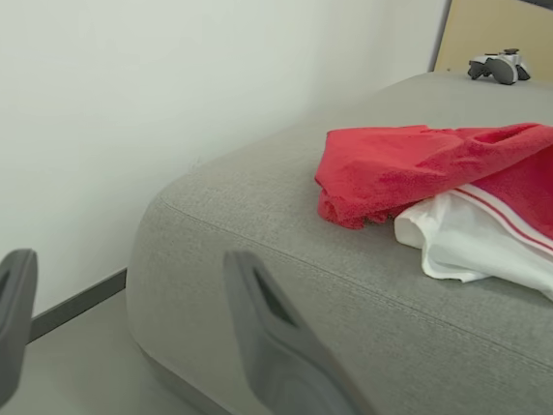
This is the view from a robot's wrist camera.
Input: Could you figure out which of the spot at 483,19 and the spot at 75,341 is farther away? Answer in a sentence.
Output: For the spot at 483,19 versus the spot at 75,341, the deeper object is the spot at 483,19.
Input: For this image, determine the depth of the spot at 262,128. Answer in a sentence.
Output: The camera sees the spot at 262,128 at a depth of 1217mm.
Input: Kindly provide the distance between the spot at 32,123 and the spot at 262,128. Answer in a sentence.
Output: From the spot at 32,123 to the spot at 262,128 it is 654mm.
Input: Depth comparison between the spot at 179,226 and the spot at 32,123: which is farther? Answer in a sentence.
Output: Depth comparison of the spot at 179,226 and the spot at 32,123: the farther is the spot at 32,123.
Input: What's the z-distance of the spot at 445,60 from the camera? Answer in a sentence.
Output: Relative to the camera, the spot at 445,60 sits at a depth of 2201mm.
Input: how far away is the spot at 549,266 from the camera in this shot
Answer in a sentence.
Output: The camera is separated from the spot at 549,266 by 446mm.
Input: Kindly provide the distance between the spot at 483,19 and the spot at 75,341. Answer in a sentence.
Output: The vector from the spot at 483,19 to the spot at 75,341 has a length of 2011mm.
